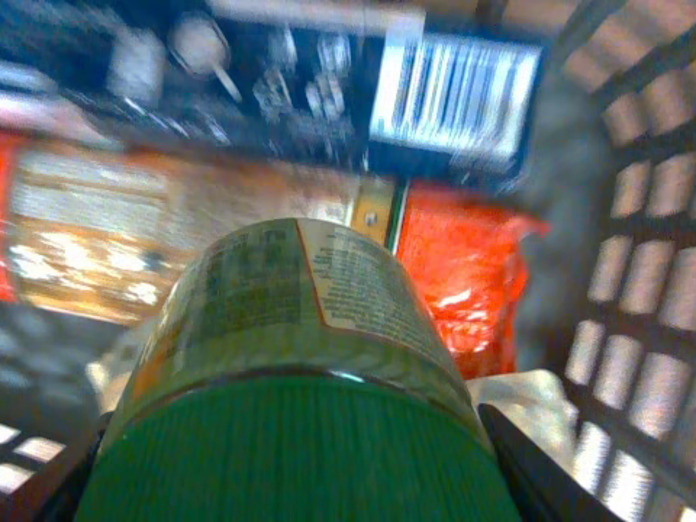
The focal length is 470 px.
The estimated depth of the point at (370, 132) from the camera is 15.3 cm.
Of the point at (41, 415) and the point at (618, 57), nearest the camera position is the point at (618, 57).
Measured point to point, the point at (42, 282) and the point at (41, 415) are 8.5 cm apart.
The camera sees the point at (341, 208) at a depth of 20.0 cm.
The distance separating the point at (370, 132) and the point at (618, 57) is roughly 9.5 cm.
